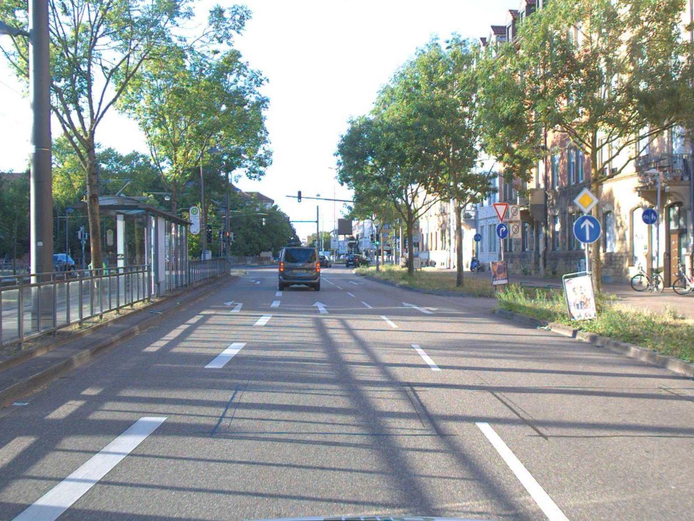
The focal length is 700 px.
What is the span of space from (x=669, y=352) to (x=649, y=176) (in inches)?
824

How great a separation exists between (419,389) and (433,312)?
11.8 meters

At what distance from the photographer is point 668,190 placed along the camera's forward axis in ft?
92.0

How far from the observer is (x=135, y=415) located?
679 cm

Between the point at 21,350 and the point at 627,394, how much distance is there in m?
7.72

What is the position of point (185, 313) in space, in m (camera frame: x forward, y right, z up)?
(18.88, -4.35, -1.36)

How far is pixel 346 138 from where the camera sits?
41.1 metres

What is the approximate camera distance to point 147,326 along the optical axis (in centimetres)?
1477

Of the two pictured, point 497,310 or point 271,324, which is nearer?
point 271,324

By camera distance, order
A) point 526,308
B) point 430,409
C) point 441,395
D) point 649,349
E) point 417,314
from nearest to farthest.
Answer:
point 430,409, point 441,395, point 649,349, point 526,308, point 417,314

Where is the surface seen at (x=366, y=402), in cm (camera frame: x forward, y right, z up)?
(762, 21, -147)

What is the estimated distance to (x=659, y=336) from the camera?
40.5 ft

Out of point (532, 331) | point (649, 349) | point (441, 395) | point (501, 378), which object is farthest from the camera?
point (532, 331)

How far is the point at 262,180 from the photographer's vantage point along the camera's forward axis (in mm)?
41813

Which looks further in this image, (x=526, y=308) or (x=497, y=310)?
(x=497, y=310)

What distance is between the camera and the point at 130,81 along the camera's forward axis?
615 inches

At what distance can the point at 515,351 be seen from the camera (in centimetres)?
1184

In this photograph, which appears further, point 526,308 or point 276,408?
point 526,308

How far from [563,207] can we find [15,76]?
3189 centimetres

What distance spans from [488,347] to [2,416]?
26.5 ft

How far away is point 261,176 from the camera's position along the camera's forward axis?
4238 cm

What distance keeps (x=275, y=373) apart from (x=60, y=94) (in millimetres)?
9293

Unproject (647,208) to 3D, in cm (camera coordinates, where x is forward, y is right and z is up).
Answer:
(2735, 1170, 192)
